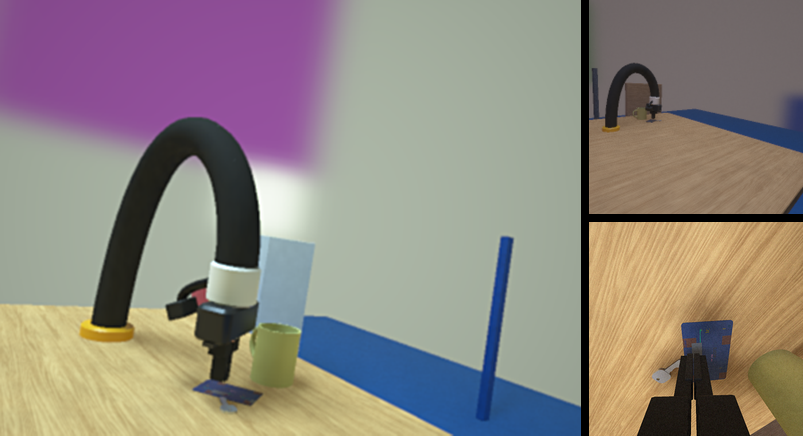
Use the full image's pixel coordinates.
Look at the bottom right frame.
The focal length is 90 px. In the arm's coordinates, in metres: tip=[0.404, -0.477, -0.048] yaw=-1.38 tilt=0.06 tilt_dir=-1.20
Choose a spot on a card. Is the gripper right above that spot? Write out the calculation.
Card: pixel (709, 344)
Spot straight below the gripper: (692, 350)
Gap right in the image ≈ 0.020 m
Gap up in the image ≈ 0.006 m
Image right, in the arm's axes = (cos(yaw), sin(yaw)) = (cos(-1.38), sin(-1.38)) = (0.190, -0.982)
Image up, in the arm's axes = (-sin(yaw), cos(yaw)) = (0.982, 0.190)
Move = gap right · image right + gap up · image up = 0.020 · (0.190, -0.982) + 0.006 · (0.982, 0.190) = (0.010, -0.019) m
New position = tip + move = (0.404, -0.477) + (0.010, -0.019) = (0.414, -0.496) m
Distance to move = √(0.010² + (-0.019)²) = 0.021 m
Lined up (within 0.02 m)? 0.021 ≥ 0.02, so no
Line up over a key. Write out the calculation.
Key: pixel (665, 373)
Spot straight below the gripper: (692, 350)
Gap right in the image ≈ -0.032 m
Gap up in the image ≈ -0.030 m
Image right, in the arm's axes = (cos(yaw), sin(yaw)) = (cos(-1.38), sin(-1.38)) = (0.190, -0.982)
Image up, in the arm's axes = (-sin(yaw), cos(yaw)) = (0.982, 0.190)
Move = gap right · image right + gap up · image up = -0.032 · (0.190, -0.982) + (-0.030) · (0.982, 0.190) = (-0.036, 0.026) m
New position = tip + move = (0.404, -0.477) + (-0.036, 0.026) = (0.368, -0.451) m
Distance to move = √((-0.036)² + 0.026²) = 0.044 m
Lined up before moving (within 0.02 m)? 0.044 ≥ 0.02, so no
